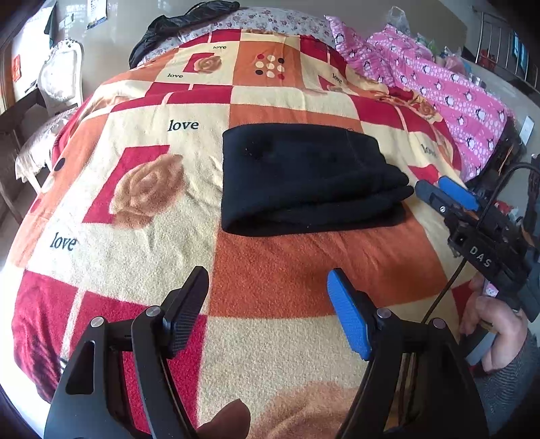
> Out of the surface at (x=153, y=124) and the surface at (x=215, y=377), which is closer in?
the surface at (x=215, y=377)
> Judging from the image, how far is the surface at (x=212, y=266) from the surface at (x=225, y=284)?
roughly 2.0 cm
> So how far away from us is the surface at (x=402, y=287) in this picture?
roughly 16.4 cm
